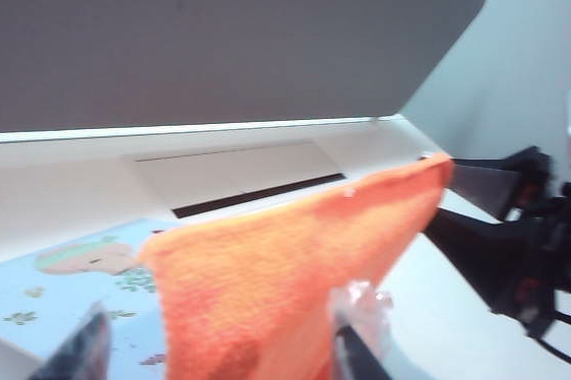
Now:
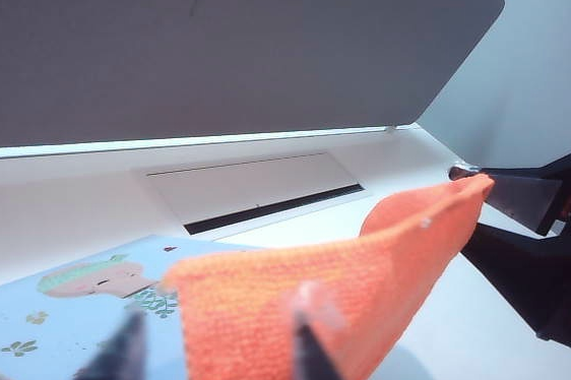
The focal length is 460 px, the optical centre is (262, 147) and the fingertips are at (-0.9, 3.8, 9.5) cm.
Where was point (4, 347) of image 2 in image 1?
[6, 317]
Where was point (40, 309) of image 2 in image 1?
[37, 284]
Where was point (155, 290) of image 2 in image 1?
[144, 268]
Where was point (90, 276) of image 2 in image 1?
[83, 256]
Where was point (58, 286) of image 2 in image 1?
[53, 264]
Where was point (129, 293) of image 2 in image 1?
[120, 271]
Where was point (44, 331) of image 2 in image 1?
[42, 304]
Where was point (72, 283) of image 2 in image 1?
[66, 262]
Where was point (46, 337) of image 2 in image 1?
[44, 309]
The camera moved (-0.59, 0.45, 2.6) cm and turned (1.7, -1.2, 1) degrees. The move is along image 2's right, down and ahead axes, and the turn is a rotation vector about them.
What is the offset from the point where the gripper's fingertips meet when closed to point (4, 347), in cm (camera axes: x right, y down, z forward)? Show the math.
Match in image 1: (6, 317)
Lens distortion: small
Without the rotation = (6, 317) rotated by (-1.7, 1.2, -1) degrees = (19, 335)
Disparity in x = 19 - 4 = 15 px
Pixels from centre = 19 - 262 = -243 px
Depth = (focal length * move right - pixels from centre * move ahead) / disparity = (460 * (-0.59) - (-243) * 2.6) / 15 = (-271.4 - (-631.8)) / 15 = 360.4 / 15 = 24.0 cm
Right of the camera = (x - centre x) * depth / focal length = (4 - 262) * 24.0 / 460 = -13.5 cm
Down from the camera = (y - centre y) * depth / focal length = (347 - 147) * 24.0 / 460 = 10.4 cm
Offset = (right, down, depth) - fingertips = (-13.5, 10.4, 24.0) - (-0.9, 3.8, 9.5) = (-12.6, 6.6, 14.5) cm
Between the fingers? no
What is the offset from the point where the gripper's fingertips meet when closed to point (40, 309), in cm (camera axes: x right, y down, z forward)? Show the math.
Match in image 1: (37, 284)
Lens distortion: small
Without the rotation = (37, 284) rotated by (-1.7, 1.2, -1) degrees = (49, 301)
Disparity in x = 49 - 40 = 9 px, too small to triangulate
Depth by eye: about 27.8 cm
Right of the camera = (x - centre x) * depth / focal length = (40 - 262) * 27.8 / 460 = -13.4 cm
Down from the camera = (y - centre y) * depth / focal length = (309 - 147) * 27.8 / 460 = 9.8 cm
Offset = (right, down, depth) - fingertips = (-13.4, 9.8, 27.8) - (-0.9, 3.8, 9.5) = (-12.5, 6.0, 18.3) cm
Between the fingers? no
